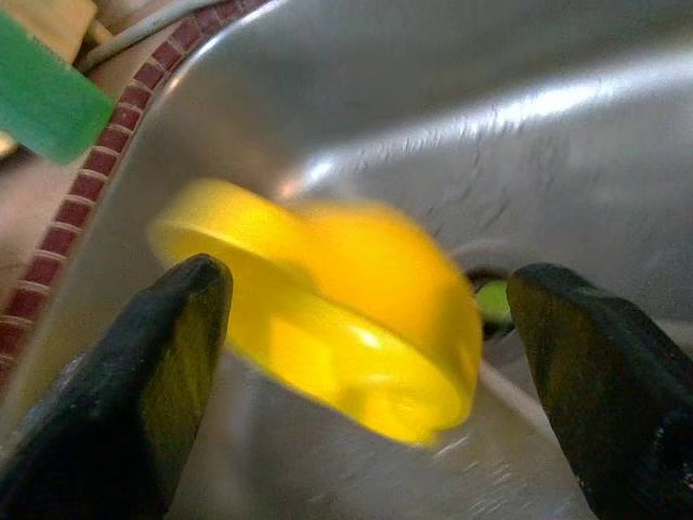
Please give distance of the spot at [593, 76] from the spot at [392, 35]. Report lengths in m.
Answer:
0.126 m or so.
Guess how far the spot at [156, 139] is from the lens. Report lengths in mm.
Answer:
The camera is 297 mm from the spot at [156, 139].
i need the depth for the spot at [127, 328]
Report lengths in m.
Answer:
Approximately 0.067 m.
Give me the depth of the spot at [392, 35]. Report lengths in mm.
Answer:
Roughly 260 mm.
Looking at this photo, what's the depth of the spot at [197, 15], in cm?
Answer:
It's about 29.9 cm away.
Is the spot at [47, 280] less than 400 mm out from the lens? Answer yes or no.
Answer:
yes
